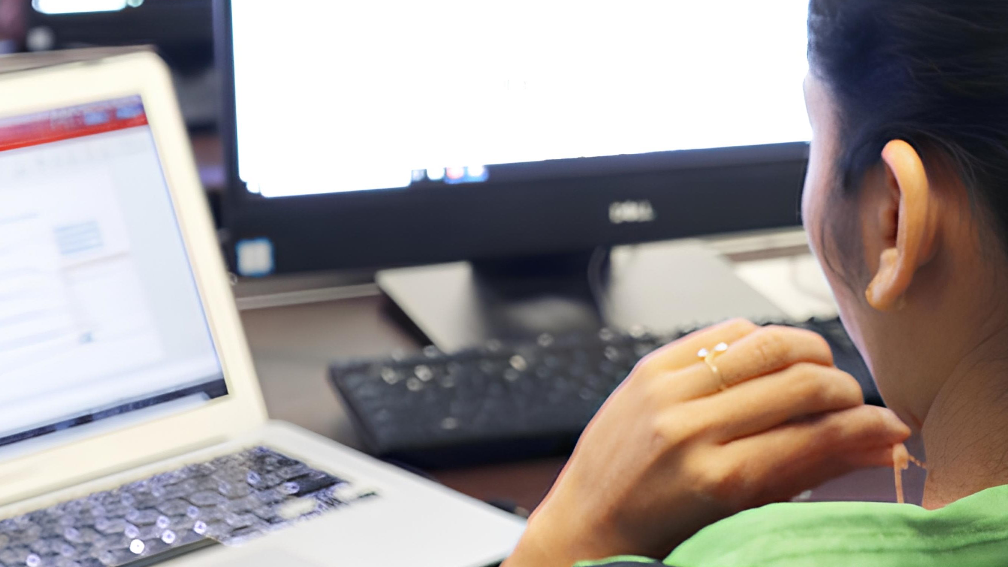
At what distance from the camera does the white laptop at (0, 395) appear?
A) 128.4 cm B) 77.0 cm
A
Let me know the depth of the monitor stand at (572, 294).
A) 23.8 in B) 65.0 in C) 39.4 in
B
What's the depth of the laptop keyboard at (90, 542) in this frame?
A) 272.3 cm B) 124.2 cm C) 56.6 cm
B
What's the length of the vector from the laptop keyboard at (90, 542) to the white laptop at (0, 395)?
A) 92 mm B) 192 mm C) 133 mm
A
